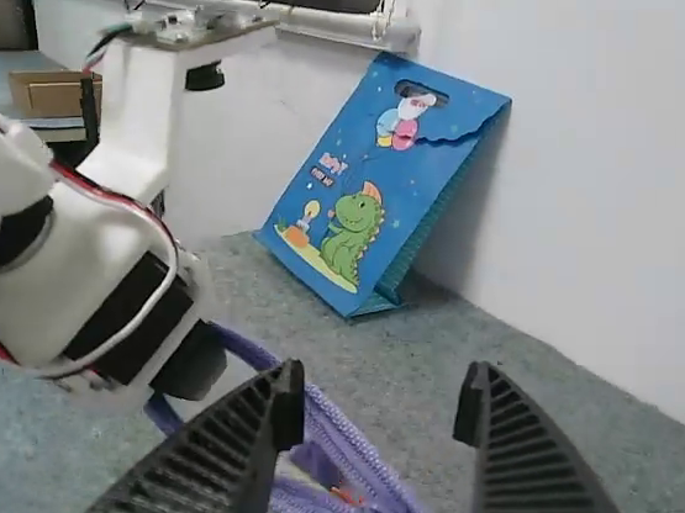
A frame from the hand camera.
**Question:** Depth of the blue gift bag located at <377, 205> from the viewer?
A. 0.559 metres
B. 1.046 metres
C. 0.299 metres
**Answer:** A

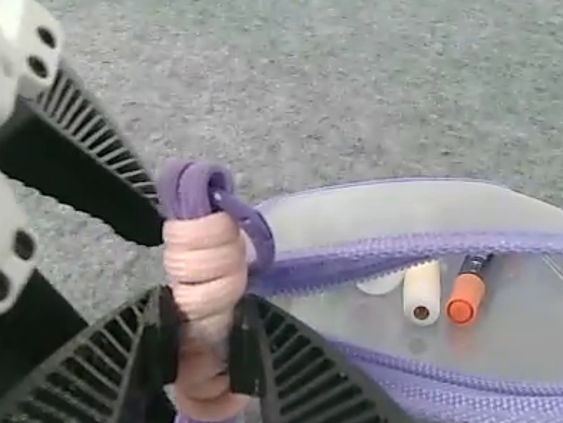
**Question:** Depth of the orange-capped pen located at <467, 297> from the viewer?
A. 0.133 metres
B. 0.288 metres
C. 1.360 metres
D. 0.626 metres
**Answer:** B

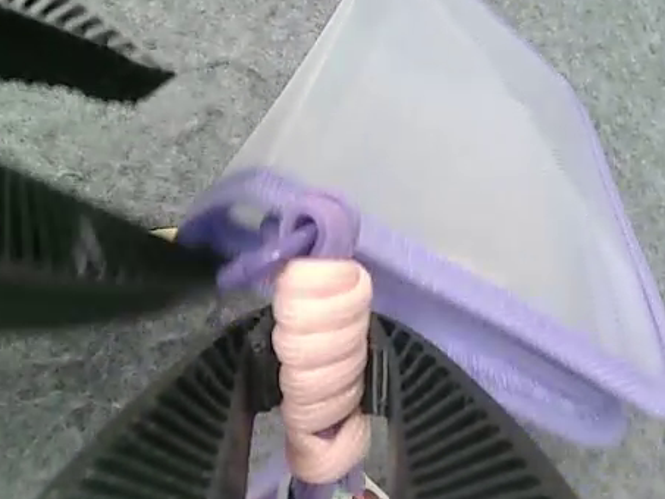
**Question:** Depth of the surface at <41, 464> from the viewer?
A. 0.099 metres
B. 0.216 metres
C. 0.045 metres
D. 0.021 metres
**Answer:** B

